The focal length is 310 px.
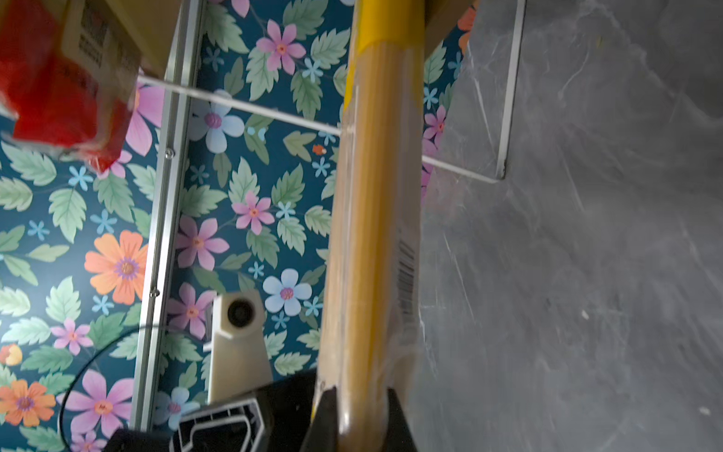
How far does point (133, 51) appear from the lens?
0.210 m

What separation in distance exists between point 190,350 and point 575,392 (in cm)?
58.9

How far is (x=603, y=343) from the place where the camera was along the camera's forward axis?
7.93 inches

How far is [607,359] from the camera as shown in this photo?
0.198 meters

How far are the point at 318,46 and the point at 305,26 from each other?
0.032 m

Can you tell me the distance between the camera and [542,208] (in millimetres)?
268

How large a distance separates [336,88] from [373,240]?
1.574ft

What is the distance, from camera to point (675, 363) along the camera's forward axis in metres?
0.165

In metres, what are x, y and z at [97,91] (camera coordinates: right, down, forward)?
(-0.160, -0.076, 0.184)

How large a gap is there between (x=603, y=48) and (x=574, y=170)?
9.0cm

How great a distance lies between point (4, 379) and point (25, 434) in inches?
4.21

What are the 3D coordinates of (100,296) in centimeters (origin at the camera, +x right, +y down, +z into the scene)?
(-43.6, 10.9, 50.7)

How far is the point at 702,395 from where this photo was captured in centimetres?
15.4

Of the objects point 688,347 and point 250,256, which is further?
point 250,256

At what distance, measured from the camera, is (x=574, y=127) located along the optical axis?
251 mm

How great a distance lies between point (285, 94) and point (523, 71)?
338 mm

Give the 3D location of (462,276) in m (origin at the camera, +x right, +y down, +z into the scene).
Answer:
(0.116, 0.054, 0.357)

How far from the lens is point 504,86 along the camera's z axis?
0.348 metres

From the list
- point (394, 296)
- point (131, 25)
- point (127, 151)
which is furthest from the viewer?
point (127, 151)

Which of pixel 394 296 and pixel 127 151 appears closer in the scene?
pixel 394 296

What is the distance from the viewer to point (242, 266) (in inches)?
21.52

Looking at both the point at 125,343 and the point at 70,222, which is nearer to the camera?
the point at 70,222

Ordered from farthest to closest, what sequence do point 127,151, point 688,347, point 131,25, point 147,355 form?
point 147,355, point 127,151, point 131,25, point 688,347
